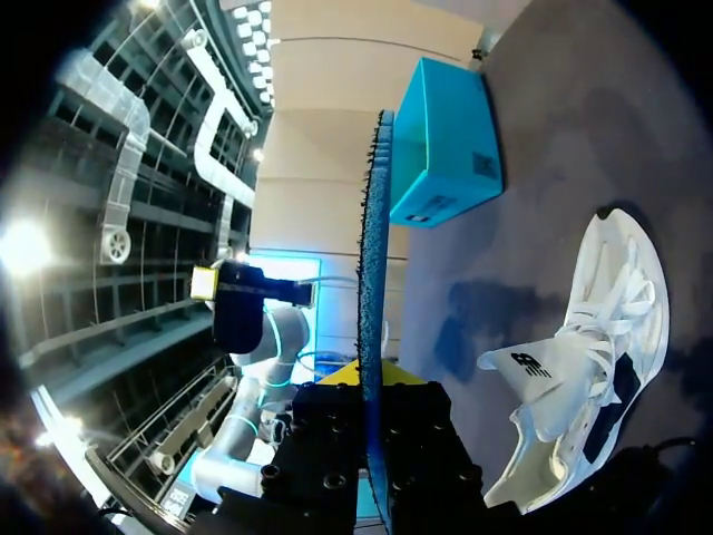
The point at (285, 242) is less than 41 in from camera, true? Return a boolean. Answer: False
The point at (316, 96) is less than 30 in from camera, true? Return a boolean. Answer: False
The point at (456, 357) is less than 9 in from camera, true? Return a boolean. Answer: False
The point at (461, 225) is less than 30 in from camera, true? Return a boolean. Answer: True
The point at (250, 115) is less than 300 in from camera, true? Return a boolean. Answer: True
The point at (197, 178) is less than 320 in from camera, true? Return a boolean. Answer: True
